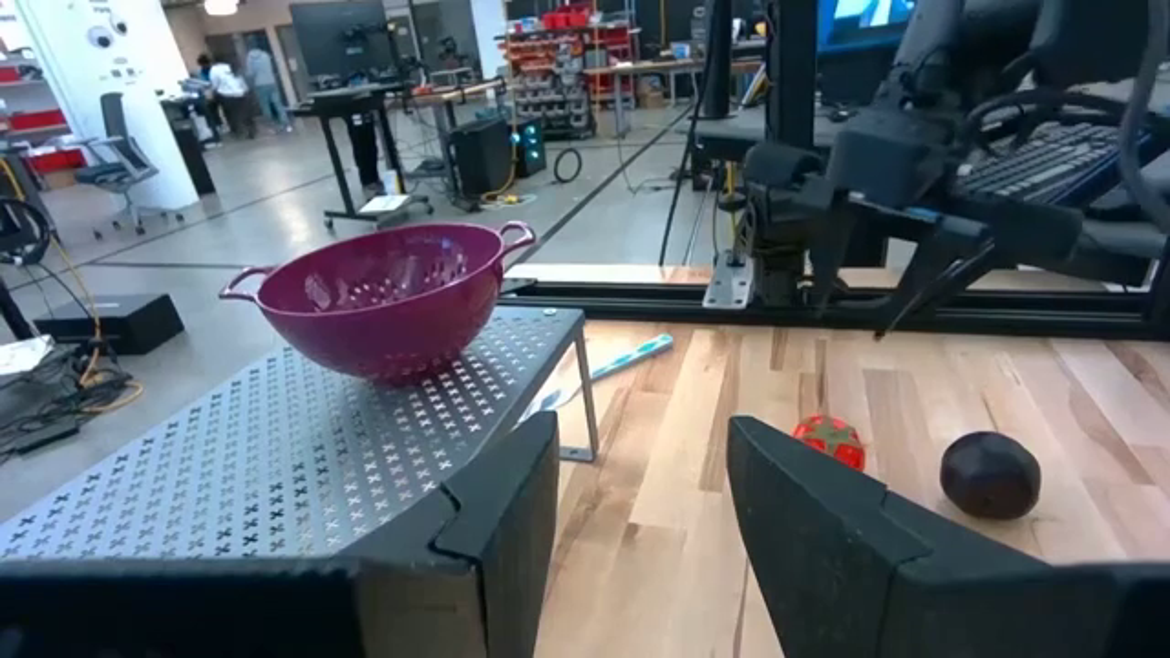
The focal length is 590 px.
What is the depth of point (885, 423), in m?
0.499
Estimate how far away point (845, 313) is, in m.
0.644
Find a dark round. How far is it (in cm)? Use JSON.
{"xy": [989, 476], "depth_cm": 37.8}
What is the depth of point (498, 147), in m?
4.227
